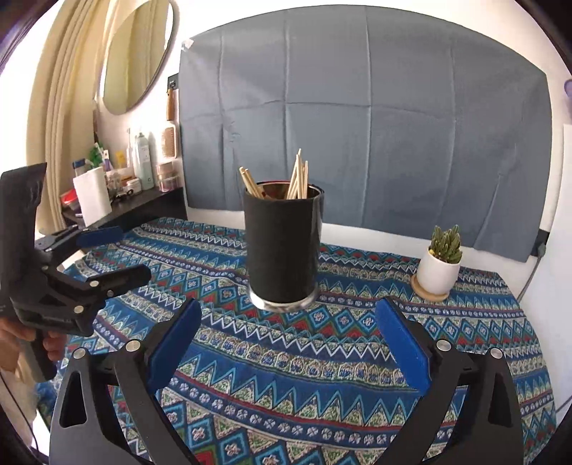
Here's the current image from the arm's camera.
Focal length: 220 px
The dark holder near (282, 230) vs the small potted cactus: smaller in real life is the small potted cactus.
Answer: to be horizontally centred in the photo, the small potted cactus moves left.
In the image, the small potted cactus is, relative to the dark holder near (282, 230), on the right.
